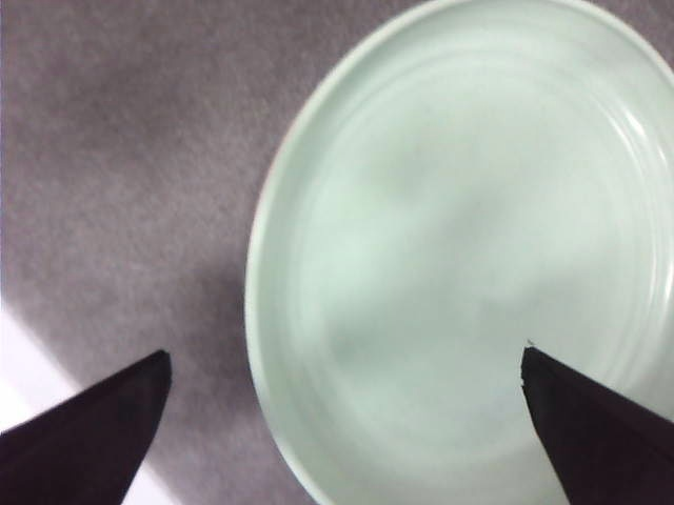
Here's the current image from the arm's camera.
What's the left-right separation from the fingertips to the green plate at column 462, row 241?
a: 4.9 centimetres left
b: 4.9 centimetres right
b
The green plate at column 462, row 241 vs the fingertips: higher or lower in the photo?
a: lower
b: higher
b
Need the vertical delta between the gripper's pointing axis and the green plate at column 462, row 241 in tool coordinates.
0.3 centimetres up.
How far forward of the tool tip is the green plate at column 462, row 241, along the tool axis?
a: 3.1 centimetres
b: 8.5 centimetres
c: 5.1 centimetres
b
